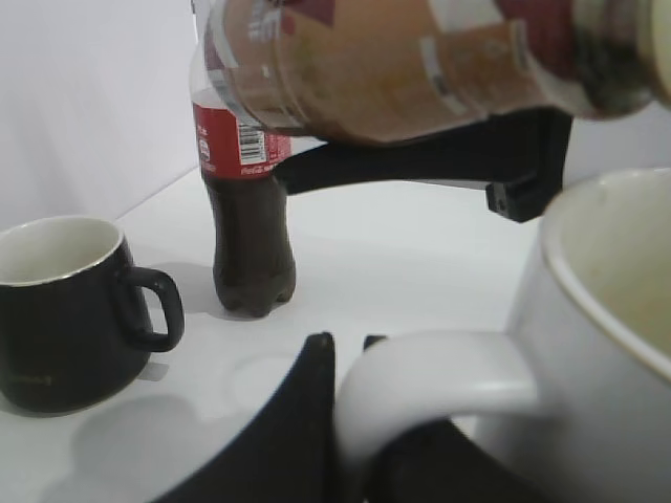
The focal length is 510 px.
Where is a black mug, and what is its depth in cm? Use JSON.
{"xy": [78, 340], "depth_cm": 29.1}
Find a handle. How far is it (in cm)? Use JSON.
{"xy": [413, 381], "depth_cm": 7.4}
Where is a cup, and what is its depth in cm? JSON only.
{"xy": [567, 390], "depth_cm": 7.4}
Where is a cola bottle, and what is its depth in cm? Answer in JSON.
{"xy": [255, 267], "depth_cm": 37.3}
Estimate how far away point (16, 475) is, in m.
0.267
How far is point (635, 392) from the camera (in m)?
0.064
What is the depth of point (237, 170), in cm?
33.3
